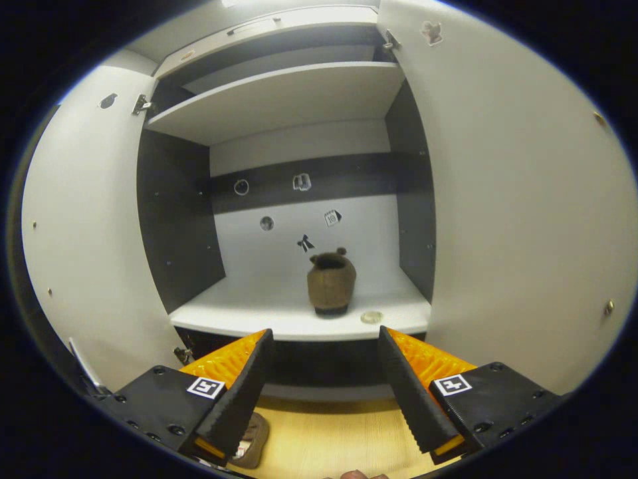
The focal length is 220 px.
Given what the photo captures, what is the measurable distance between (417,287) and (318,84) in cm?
45.2

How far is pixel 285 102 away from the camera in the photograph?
0.332m

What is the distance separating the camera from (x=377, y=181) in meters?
0.502

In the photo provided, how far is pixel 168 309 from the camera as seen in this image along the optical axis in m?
0.306

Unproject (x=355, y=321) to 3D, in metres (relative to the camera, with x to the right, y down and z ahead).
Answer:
(0.050, 0.131, 0.275)

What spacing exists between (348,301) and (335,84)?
0.414 meters

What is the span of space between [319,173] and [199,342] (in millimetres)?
535

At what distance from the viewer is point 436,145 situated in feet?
0.675

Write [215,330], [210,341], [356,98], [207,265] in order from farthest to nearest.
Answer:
1. [207,265]
2. [210,341]
3. [356,98]
4. [215,330]

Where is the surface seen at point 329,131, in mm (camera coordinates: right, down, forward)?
(25, -319, 489)

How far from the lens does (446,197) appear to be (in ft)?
0.685

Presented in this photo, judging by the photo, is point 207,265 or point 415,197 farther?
point 207,265

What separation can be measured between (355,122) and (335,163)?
145mm

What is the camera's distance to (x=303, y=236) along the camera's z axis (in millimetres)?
545

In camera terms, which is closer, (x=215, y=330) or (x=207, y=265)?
(x=215, y=330)

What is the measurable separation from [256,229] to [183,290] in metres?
0.265

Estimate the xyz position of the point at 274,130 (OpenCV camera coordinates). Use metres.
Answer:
(-0.119, -0.331, 0.491)

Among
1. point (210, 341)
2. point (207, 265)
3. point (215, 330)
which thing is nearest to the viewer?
point (215, 330)

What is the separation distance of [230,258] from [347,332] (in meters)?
0.443

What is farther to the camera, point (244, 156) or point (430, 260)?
point (244, 156)

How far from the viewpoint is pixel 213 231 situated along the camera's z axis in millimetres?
540

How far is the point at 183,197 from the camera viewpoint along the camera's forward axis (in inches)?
15.94

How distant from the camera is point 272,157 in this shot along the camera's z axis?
1.700 feet
